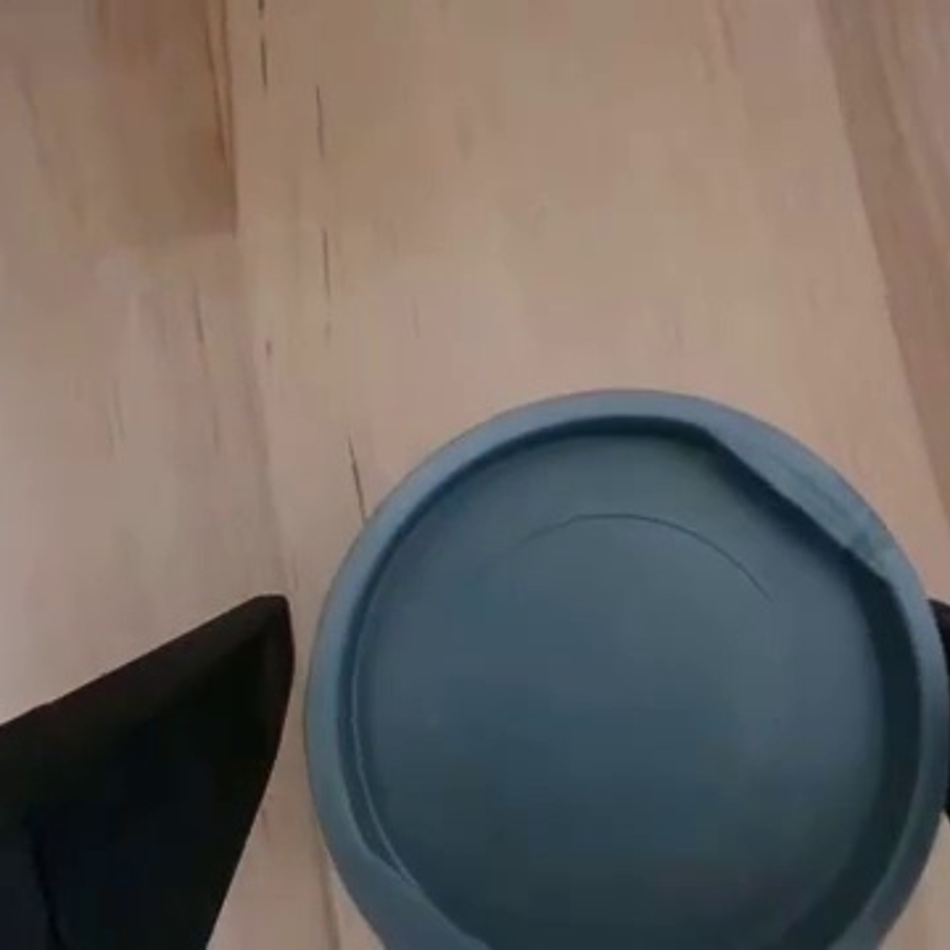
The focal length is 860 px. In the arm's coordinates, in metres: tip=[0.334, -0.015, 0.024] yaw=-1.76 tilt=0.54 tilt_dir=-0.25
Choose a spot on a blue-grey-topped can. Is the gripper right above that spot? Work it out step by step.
Blue-grey-topped can: pixel (624, 671)
Going straight down, the gripper lands at: (604, 627)
Error right in the picture ≈ -0.001 m
Error up in the picture ≈ -0.004 m
Picture right, in the arm's axes = (cos(yaw), sin(yaw)) = (cos(-1.76), sin(-1.76)) = (-0.188, -0.982)
Picture up, in the arm's axes = (-sin(yaw), cos(yaw)) = (0.982, -0.188)
Move = error right * picture right + error up * picture up = -0.001 * (-0.188, -0.982) + (-0.004) * (0.982, -0.188) = (-0.004, 0.002) m
Goal = tip + move = (0.334, -0.015) + (-0.004, 0.002) = (0.330, -0.013) m
Length of the move = sqrt((-0.004)^2 + 0.002^2) = 0.004 m
Lined up (within 0.02 m)? 0.004 < 0.02, so yes
